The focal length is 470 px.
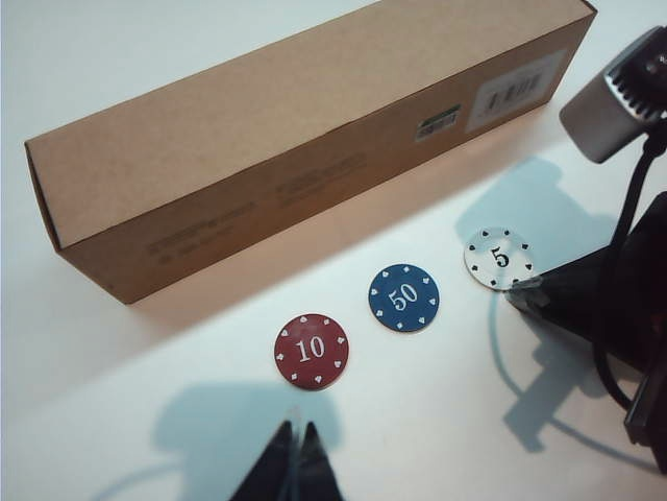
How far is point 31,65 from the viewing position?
32.6 cm

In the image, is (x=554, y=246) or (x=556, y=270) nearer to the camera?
(x=556, y=270)

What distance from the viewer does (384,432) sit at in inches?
9.12

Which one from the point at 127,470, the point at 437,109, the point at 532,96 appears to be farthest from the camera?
the point at 532,96

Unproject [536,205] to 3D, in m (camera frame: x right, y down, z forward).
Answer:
(0.115, -0.028, 0.283)

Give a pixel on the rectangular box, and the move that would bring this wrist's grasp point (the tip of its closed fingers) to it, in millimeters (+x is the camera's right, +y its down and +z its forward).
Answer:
[313, 136], offset (-4, -92, 126)

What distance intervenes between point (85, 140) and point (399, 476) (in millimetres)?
214

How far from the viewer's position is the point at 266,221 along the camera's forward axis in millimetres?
258

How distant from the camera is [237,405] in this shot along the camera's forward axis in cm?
23.7

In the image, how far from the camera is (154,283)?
0.826 feet

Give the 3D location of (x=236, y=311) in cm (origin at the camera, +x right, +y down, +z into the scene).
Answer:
(-5.7, 3.2, 25.6)

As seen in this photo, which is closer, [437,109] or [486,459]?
[486,459]

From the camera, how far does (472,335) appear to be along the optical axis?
0.251 m

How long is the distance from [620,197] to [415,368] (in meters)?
0.164

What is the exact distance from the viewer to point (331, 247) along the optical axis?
10.68 inches

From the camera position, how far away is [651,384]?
0.151 meters

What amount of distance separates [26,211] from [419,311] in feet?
0.773

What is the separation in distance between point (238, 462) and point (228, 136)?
154 mm
